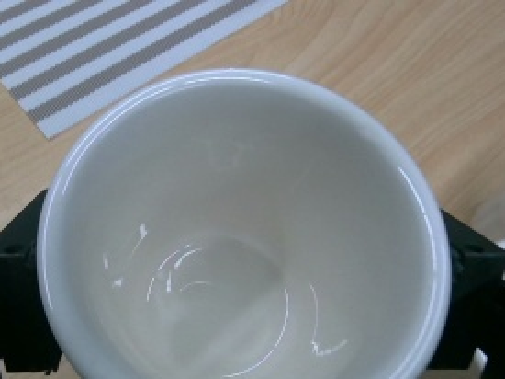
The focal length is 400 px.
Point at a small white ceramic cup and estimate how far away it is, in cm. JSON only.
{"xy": [245, 249], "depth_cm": 11.0}
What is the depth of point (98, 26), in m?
0.270
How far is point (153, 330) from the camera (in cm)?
9.9
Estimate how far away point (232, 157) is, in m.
0.096
